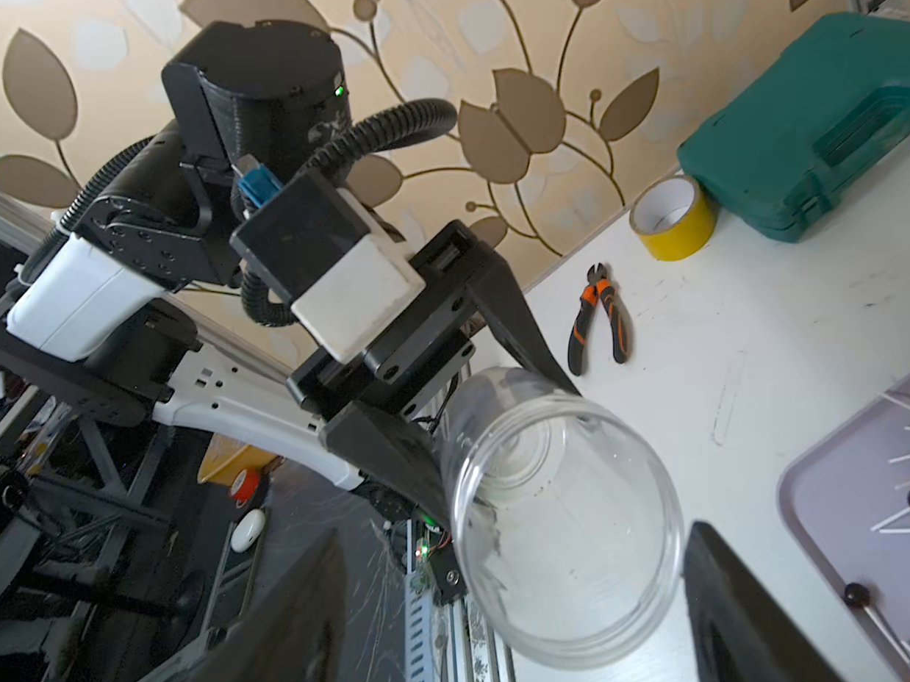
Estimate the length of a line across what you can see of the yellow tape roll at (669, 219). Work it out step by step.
Physical size ≈ 10.0 cm
Opposite edges: (650, 186), (697, 251)
Size in the image = √((697 - 650)² + (251 - 186)²) = 80 px
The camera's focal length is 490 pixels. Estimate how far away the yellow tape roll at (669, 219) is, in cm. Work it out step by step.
Depth = focal length · physical size / size in the image = 490 · 10.0 / 80 = 61.2 cm
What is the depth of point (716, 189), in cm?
55.3
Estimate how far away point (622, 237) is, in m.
0.671
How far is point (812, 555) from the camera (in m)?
0.350
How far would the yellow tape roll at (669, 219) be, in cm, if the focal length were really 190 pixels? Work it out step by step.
Depth = focal length · physical size / size in the image = 190 · 10.0 / 80 = 23.8 cm
